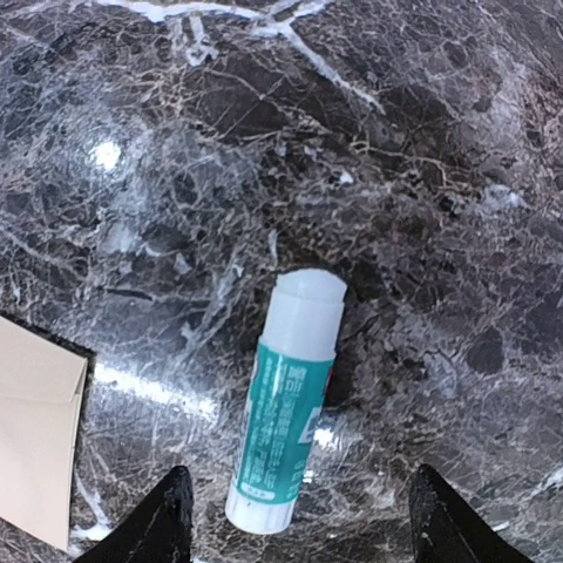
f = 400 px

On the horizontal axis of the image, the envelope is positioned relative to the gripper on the left.
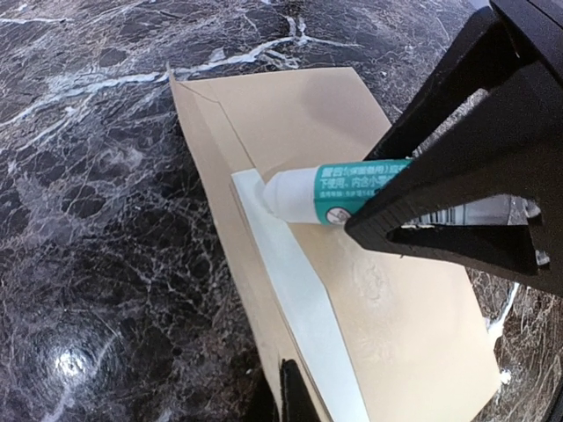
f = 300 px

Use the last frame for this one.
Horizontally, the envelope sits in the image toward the right.
